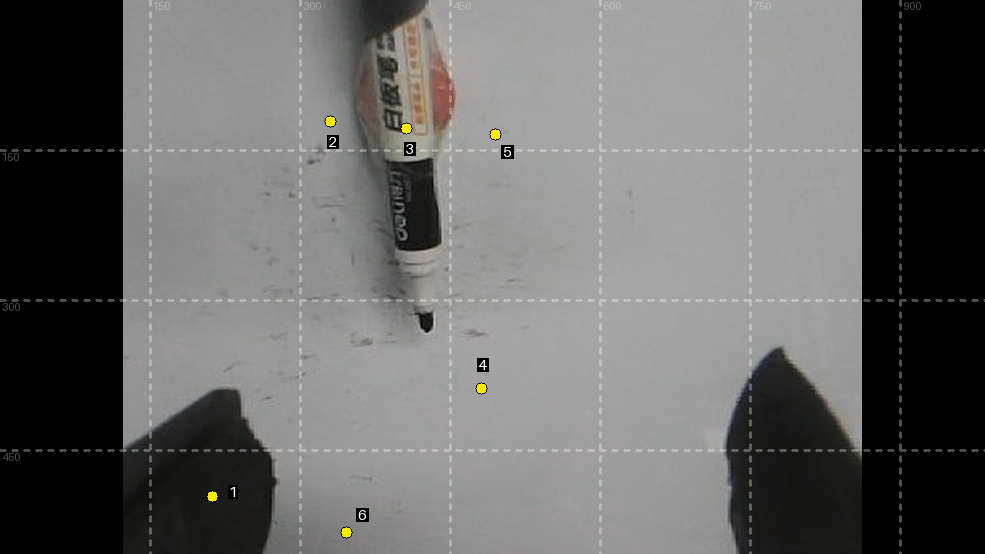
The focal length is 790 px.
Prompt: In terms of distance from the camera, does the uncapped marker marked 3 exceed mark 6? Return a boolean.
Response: false

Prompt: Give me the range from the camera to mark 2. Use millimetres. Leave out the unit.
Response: 246

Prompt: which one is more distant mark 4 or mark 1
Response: mark 4

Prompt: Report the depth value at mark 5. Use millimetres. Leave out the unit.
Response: 249

